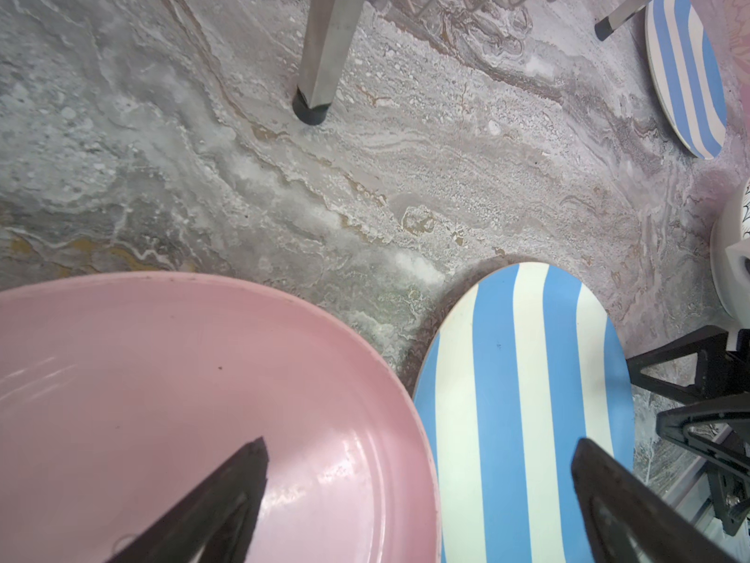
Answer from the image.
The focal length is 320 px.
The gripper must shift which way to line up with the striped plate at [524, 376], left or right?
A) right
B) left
A

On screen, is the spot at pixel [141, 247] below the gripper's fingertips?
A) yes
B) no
B

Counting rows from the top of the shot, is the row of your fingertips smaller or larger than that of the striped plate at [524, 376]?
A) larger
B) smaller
A

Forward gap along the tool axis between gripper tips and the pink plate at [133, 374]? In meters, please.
0.02 m

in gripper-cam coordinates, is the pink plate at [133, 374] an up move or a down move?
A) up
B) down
A

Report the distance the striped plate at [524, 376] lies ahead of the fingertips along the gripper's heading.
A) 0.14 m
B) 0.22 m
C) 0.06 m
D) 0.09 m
D

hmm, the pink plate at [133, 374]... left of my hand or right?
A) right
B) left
B

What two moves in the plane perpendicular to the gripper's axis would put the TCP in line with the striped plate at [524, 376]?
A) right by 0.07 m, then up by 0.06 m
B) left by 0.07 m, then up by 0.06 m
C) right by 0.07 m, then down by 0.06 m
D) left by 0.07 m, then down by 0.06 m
C

